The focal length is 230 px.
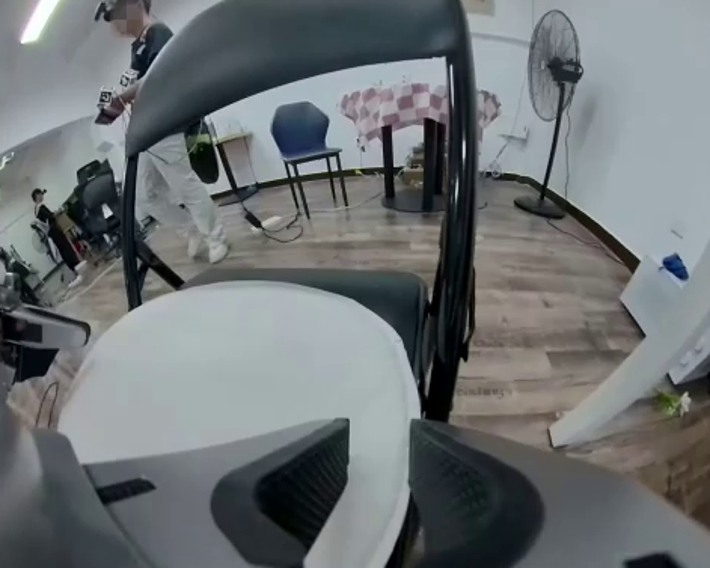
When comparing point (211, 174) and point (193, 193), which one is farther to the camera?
point (211, 174)

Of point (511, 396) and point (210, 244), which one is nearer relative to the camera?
point (511, 396)

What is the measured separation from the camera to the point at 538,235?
108.5 cm

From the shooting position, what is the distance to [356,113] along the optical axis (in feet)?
3.603

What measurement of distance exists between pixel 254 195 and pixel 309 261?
6.782 ft

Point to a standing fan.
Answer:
(555, 61)

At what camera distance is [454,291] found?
0.158 metres

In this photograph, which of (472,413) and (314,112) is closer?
(472,413)

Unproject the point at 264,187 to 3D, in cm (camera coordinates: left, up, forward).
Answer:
(117.6, 126.3, 281.3)

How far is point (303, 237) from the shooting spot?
1.361 m

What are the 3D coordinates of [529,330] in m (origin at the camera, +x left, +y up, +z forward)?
(-0.563, -0.140, 0.605)

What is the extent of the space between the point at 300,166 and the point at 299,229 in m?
1.579

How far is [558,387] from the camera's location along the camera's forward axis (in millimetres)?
438

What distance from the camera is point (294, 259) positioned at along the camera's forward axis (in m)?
1.156

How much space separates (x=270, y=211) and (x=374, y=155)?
1.291 m

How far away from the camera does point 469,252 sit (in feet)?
0.500

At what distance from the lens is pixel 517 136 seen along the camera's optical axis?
1.770 meters

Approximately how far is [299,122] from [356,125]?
2.279 ft
